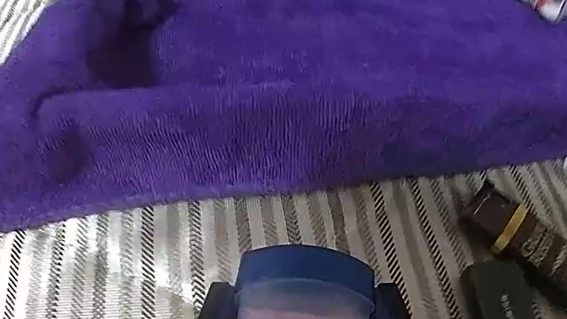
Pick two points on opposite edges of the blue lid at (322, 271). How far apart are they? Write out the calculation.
Physical size ≈ 3.4 cm
Endpoints: (239, 265), (373, 276)
Size in the image = sqrt((373 - 239)^2 + (276 - 265)^2) = 134 px
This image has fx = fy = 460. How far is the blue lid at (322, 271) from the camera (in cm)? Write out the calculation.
Distance from the camera = focal length * physical size / size in the image = 460 * 3.4 / 134 = 11.7 cm
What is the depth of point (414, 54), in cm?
20.4
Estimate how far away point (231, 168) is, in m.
0.144
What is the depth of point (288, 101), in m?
0.133
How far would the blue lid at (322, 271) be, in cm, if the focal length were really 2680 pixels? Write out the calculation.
Distance from the camera = focal length * physical size / size in the image = 2680 * 3.4 / 134 = 68.0 cm
